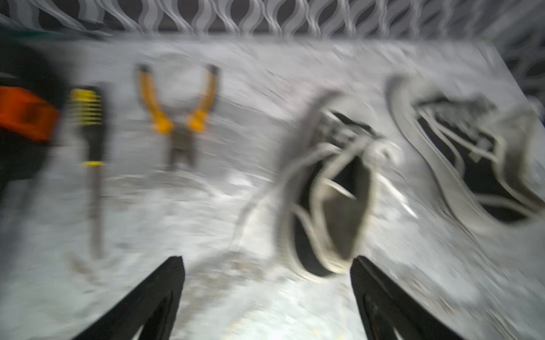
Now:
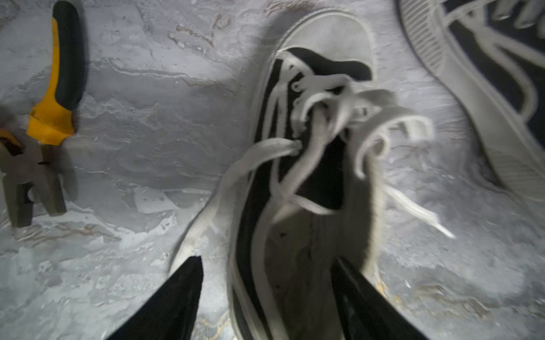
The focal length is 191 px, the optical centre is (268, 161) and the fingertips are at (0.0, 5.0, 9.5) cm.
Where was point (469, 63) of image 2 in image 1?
[428, 139]
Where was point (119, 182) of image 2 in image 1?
[221, 162]
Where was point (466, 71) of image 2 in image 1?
[427, 143]
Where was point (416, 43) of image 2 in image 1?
[399, 123]
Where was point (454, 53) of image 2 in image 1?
[420, 133]
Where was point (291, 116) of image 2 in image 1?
[335, 138]
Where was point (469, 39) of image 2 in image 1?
[427, 127]
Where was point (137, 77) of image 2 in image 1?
[242, 109]
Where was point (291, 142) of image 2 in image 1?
[338, 148]
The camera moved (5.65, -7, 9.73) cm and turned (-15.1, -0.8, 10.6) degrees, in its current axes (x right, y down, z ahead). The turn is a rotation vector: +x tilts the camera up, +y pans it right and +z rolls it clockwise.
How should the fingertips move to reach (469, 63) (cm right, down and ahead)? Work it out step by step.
Match in image 1: (428, 139)
Lens distortion: small
With the camera's turn undone = (428, 139) rotated by (15.1, 0.8, -10.6) degrees = (435, 51)
Shift in x = 435 − 469 = -34 px
Pixels from centre = 435 − 268 = 167 px
Depth = (focal length × move right − pixels from centre × move ahead) ÷ shift = (191 × 5.65 − 167 × 9.73) ÷ (-34) = (1079.15 − 1624.91) ÷ (-34) = -545.76 ÷ (-34) = 16.1 cm
Right of the camera ≈ 17.1 cm
Down from the camera ≈ -7.8 cm
From the fingertips = (right, down, depth) − fingertips = (17.1, -7.8, 16.1) − (0.0, 5.0, 9.5) = (17.1, -12.8, 6.6) cm
Between the fingers? no
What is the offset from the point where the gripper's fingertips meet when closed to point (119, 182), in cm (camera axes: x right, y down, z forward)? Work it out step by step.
Match in image 1: (221, 162)
Lens distortion: small
With the camera's turn undone = (221, 162) rotated by (15.1, 0.8, -10.6) degrees = (219, 120)
Shift in x = 219 − 119 = 100 px
Pixels from centre = 219 − 268 = -49 px
Depth = (focal length × move right − pixels from centre × move ahead) ÷ shift = (191 × 5.65 − (-49) × 9.73) ÷ 100 = (1079.15 − (-476.77)) ÷ 100 = 1555.92 ÷ 100 = 15.6 cm
Right of the camera = (x − centre x) × depth ÷ focal length = (119 − 268) × 15.6 ÷ 191 = -12.2 cm
Down from the camera = (y − centre y) × depth ÷ focal length = (182 − 161) × 15.6 ÷ 191 = 1.7 cm
From the fingertips = (right, down, depth) − fingertips = (-12.2, 1.7, 15.6) − (0.0, 5.0, 9.5) = (-12.2, -3.3, 6.1) cm
Between the fingers? no
